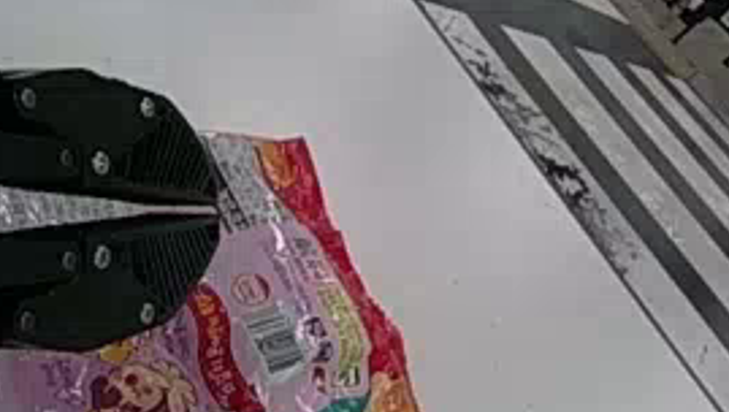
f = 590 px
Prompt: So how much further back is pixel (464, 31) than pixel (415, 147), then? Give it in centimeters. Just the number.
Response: 254.1

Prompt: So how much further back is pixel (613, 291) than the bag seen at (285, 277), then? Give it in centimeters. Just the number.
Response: 25.4

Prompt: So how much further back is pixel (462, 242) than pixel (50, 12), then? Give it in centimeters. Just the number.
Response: 7.0

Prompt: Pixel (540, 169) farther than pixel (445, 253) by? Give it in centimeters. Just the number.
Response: 205.0

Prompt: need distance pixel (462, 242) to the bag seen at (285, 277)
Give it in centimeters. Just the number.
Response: 20.4

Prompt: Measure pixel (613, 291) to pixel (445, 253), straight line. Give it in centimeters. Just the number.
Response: 19.1

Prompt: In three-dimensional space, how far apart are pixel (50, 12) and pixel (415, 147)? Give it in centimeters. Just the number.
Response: 26.1

